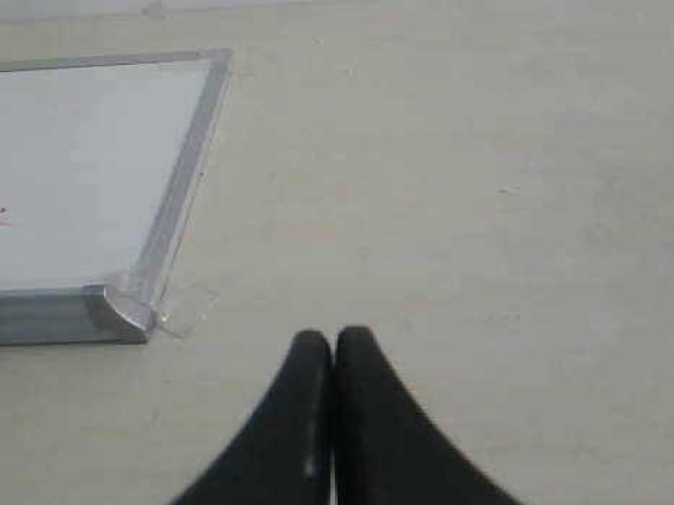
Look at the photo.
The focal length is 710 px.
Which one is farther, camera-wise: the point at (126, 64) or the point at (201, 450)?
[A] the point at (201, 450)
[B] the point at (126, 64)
[B] the point at (126, 64)
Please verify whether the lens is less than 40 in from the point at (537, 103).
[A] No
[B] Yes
[B] Yes
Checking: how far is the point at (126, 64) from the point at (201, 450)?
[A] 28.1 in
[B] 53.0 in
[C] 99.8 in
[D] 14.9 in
[D] 14.9 in
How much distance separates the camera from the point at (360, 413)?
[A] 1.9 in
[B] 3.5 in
[B] 3.5 in
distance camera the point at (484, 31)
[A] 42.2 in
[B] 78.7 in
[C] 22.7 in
[C] 22.7 in
